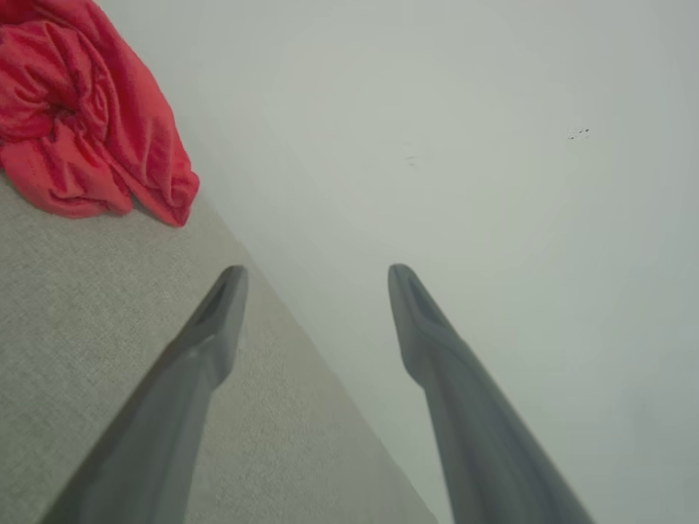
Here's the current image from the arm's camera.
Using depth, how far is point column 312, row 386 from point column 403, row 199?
roughly 35.3 centimetres
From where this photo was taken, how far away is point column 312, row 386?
roughly 41.3 centimetres
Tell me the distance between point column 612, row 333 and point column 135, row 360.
roughly 84.0 centimetres
